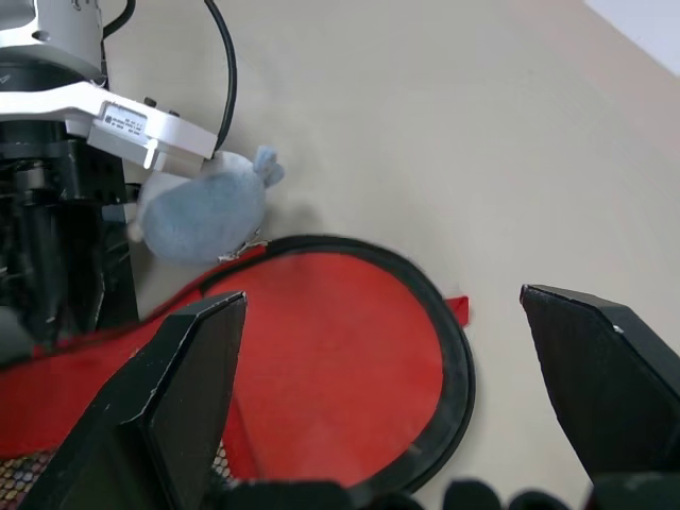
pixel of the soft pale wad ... column 201, row 213
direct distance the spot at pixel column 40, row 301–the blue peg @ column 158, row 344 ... can't see any blue peg
